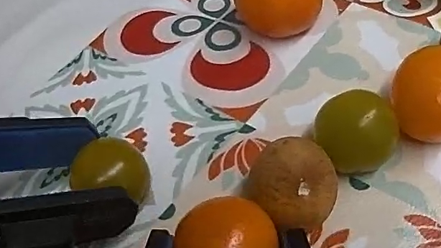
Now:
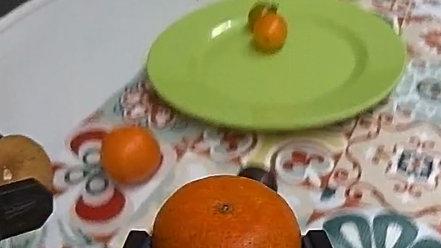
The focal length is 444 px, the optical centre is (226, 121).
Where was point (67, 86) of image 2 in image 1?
out of view
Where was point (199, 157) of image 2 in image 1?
[370, 11]
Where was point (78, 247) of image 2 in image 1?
[199, 126]
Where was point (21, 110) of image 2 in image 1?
out of view
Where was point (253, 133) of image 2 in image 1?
out of view
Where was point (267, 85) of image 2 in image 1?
out of view
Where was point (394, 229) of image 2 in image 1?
out of view
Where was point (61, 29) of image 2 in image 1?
out of view
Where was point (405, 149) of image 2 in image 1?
out of view
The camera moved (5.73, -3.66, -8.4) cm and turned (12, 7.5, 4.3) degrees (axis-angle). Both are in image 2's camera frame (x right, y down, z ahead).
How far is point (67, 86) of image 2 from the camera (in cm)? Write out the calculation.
In image 1: out of view, so can't triangulate
Estimated depth ≈ 38.8 cm
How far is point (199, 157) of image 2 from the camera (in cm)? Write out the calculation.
In image 1: (370, 11)
Lens distortion: too large to triangulate
Estimated depth ≈ 29.8 cm
